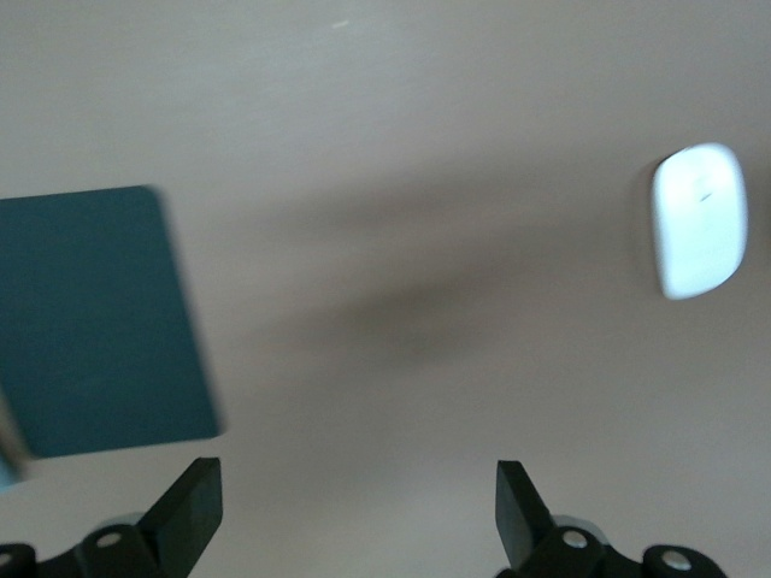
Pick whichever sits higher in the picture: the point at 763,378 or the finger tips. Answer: the point at 763,378
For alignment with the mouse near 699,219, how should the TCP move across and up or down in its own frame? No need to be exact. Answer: right 23 centimetres, then up 10 centimetres
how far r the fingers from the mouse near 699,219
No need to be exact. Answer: 31 centimetres
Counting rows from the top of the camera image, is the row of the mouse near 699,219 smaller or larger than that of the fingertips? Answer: smaller
